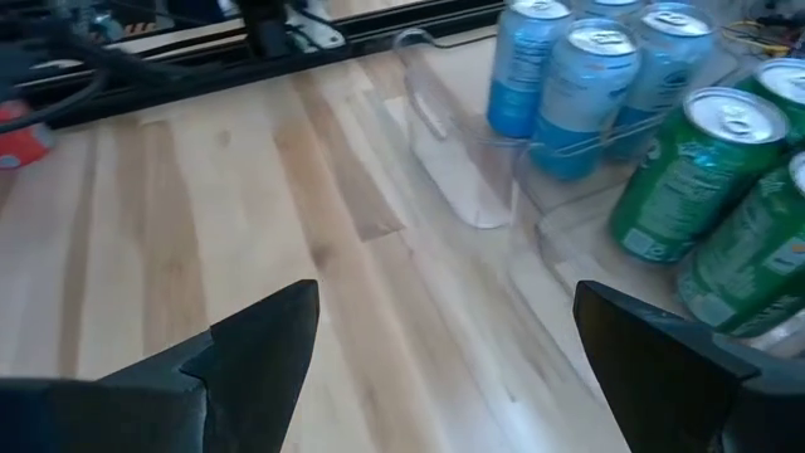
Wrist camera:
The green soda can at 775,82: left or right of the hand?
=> Right
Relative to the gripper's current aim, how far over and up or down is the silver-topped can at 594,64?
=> Right: 12.4 cm / up: 6.4 cm
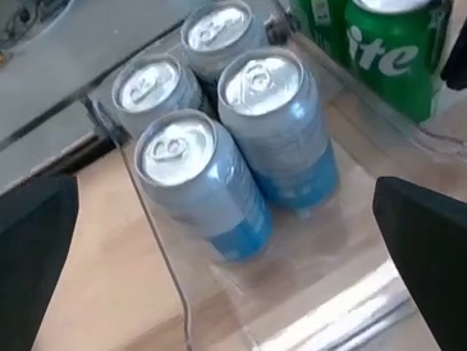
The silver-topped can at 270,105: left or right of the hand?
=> Right
